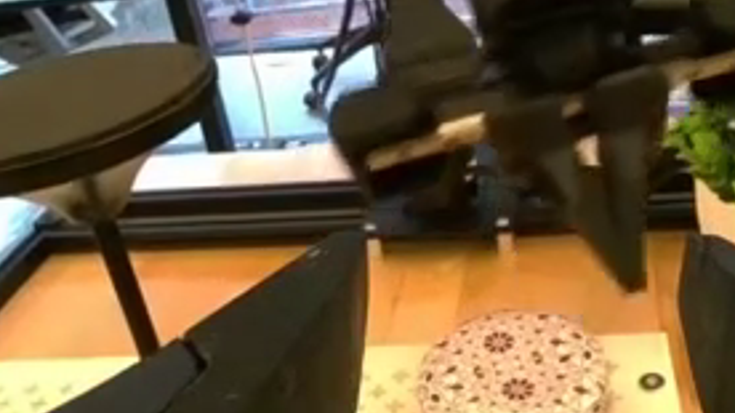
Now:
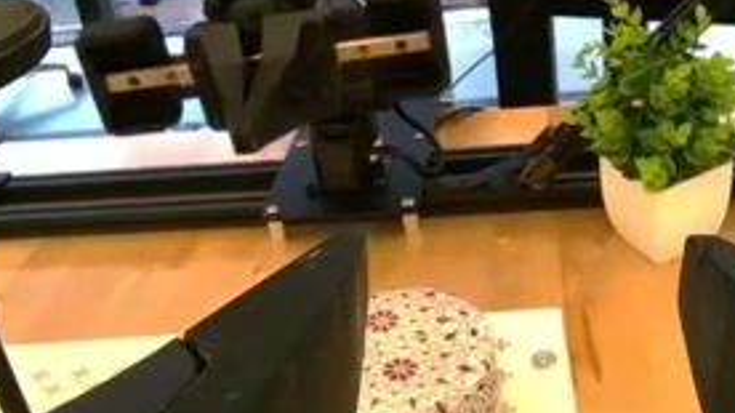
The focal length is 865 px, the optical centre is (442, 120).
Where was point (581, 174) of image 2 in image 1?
[676, 195]
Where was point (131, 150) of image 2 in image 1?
[228, 166]
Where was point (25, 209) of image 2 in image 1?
[138, 223]
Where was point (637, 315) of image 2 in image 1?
out of view
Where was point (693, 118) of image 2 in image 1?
out of view
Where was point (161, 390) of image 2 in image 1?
on the gripper
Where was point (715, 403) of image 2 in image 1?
on the gripper
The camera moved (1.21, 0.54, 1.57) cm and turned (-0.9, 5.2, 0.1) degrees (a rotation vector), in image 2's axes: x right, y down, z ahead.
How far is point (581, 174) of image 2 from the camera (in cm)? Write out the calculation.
In image 1: (676, 195)
Lens distortion: small
With the camera's turn undone = (676, 195) rotated by (0.9, -5.2, -0.1) degrees = (593, 180)
Shift in x = 593 - 581 = 12 px
Pixels from centre = 593 - 442 = 151 px
Depth = (focal length × move right - pixels from centre × move ahead) / shift = (865 × 1.21 - 151 × 1.57) / 12 = (1046.65 - 237.07) / 12 = 809.58 / 12 = 67.5 cm
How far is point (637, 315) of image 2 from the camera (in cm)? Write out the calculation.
In image 1: out of view, so can't triangulate
Estimated depth ≈ 56.2 cm
